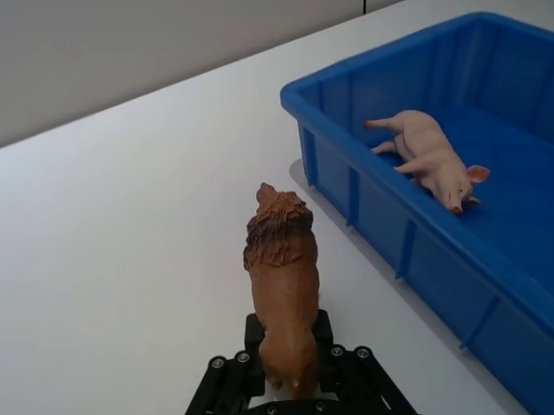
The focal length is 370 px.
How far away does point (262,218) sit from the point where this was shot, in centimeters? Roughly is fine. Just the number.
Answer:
16
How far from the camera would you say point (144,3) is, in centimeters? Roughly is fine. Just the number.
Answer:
35
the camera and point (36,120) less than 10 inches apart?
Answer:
no
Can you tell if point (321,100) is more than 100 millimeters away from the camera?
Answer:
yes
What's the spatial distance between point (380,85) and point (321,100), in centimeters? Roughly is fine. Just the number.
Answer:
5
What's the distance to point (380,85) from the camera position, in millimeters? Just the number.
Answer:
247
